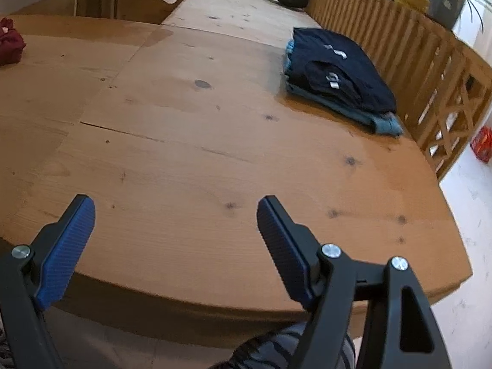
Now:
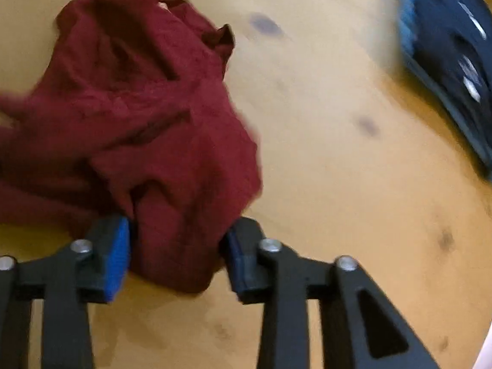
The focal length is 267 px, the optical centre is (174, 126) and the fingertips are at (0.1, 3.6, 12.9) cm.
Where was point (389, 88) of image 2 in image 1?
[280, 102]
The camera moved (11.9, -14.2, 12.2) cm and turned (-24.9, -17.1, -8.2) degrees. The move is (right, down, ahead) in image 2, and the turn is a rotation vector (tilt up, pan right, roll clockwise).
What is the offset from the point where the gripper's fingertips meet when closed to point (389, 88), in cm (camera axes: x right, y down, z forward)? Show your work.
Same point in image 1: (280, 102)
Lens distortion: too large to triangulate
Depth ~ 21.6 cm
Right of the camera ~ 23.3 cm
Down from the camera ~ -4.1 cm
Offset = (right, down, depth) - fingertips = (23.3, -4.1, 21.6) - (0.1, 3.6, 12.9) = (23.2, -7.7, 8.7) cm
Between the fingers? no
